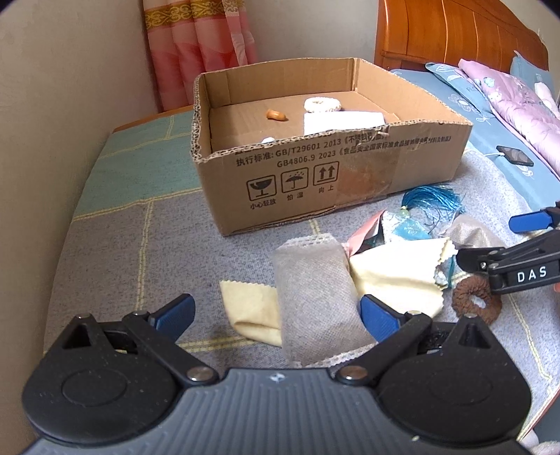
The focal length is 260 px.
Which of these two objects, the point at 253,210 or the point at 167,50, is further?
the point at 167,50

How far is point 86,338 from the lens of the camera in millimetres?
74

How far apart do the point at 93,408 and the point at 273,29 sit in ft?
4.164

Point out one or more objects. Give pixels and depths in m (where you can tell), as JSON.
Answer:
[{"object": "pink quilt", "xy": [518, 102]}, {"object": "pink curtain", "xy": [199, 53], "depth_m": 0.606}, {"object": "plain beige wall", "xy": [62, 105]}, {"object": "glossy orange-brown wooden headboard", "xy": [455, 39]}]

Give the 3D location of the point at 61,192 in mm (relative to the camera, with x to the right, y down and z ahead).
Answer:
(-263, -52, 235)

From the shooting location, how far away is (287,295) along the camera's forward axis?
15.0 centimetres

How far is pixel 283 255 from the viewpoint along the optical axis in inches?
6.82

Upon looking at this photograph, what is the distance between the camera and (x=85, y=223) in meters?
0.232

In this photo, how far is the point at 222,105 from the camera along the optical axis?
13.78 inches

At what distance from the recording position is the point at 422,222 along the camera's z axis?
0.702 feet

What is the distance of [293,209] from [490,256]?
16.0 centimetres

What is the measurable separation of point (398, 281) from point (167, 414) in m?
0.146

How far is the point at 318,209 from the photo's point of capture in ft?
0.708

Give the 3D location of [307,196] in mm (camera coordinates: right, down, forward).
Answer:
(24, -30, 200)

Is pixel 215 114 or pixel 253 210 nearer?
pixel 253 210

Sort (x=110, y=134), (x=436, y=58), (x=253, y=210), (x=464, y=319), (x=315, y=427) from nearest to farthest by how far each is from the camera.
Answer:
(x=315, y=427) < (x=464, y=319) < (x=253, y=210) < (x=110, y=134) < (x=436, y=58)

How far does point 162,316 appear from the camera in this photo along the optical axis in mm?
99

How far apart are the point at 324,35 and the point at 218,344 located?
1296mm
